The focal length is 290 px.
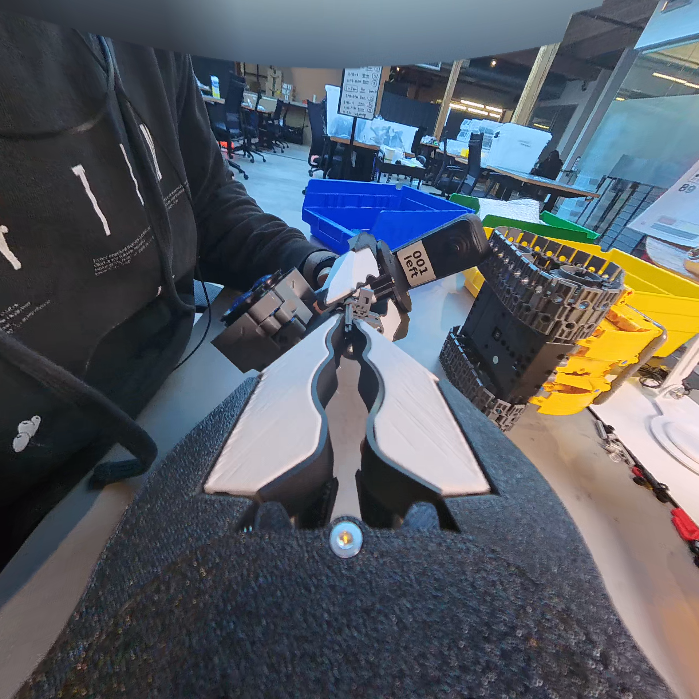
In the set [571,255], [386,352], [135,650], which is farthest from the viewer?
[571,255]

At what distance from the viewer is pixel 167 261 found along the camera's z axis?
25.0cm

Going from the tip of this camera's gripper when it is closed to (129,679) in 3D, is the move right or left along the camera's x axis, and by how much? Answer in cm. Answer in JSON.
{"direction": "left", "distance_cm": 2.8}

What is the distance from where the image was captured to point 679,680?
157 millimetres

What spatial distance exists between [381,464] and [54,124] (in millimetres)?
232

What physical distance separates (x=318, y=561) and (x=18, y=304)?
7.80 inches

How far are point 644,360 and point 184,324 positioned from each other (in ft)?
1.330

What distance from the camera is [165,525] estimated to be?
57 millimetres

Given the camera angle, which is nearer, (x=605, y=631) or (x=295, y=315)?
(x=605, y=631)

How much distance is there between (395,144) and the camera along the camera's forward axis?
8.479 ft

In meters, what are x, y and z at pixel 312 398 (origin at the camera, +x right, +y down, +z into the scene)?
(-0.011, 0.014, 0.087)

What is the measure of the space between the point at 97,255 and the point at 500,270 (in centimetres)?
29.2

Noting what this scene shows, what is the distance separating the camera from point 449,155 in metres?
4.186

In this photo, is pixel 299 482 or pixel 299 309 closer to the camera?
pixel 299 482

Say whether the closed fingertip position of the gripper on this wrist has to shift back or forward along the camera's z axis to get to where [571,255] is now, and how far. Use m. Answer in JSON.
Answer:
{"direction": "forward", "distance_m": 0.109}

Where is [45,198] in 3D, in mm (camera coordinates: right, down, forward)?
(-158, -78, 152)

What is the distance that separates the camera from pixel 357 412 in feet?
0.871

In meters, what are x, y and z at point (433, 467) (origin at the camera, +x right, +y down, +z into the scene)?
(0.019, 0.027, 0.068)

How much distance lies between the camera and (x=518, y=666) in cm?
3.9

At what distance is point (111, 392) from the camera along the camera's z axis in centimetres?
20.9

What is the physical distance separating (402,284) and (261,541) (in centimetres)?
26.7

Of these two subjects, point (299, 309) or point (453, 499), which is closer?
point (453, 499)

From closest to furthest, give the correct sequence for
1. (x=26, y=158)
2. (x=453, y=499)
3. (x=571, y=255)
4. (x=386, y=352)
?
1. (x=453, y=499)
2. (x=386, y=352)
3. (x=26, y=158)
4. (x=571, y=255)

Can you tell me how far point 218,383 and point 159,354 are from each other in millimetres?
55

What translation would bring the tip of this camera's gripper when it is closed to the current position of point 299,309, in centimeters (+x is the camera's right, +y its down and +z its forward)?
(-2.9, -0.8, 1.3)

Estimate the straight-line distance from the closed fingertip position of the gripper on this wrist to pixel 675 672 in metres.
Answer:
0.260

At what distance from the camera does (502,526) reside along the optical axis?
0.057 m
